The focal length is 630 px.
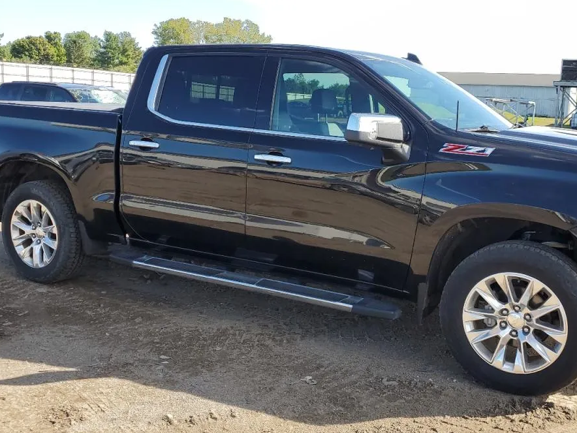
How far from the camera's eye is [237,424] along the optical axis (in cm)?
335

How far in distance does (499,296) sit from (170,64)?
3.08 m

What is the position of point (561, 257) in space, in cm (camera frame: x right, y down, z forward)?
(153, 23, 345)

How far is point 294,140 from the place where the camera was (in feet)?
14.0

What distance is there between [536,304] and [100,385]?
101 inches

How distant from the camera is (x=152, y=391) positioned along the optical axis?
146 inches

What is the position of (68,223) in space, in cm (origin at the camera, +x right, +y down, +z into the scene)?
(-181, 6, 534)

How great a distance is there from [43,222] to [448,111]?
3502 millimetres

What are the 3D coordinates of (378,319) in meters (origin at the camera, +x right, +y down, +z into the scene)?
(0.71, 0.81, 4.93)

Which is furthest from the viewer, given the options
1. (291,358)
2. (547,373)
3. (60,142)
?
(60,142)

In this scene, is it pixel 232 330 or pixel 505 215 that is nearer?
pixel 505 215

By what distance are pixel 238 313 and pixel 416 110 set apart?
2.13 meters

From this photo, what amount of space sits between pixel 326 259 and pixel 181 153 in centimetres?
139

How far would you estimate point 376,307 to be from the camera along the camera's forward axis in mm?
3904

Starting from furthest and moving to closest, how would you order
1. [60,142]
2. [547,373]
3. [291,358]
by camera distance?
[60,142] → [291,358] → [547,373]

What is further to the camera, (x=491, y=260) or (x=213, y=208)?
(x=213, y=208)

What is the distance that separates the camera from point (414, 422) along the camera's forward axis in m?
3.35

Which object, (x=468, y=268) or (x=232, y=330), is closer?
(x=468, y=268)

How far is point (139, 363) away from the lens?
409 cm

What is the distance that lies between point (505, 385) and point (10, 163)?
14.8 ft

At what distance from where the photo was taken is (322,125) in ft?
13.9

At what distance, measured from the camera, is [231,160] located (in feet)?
14.8

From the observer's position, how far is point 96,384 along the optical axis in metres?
3.79
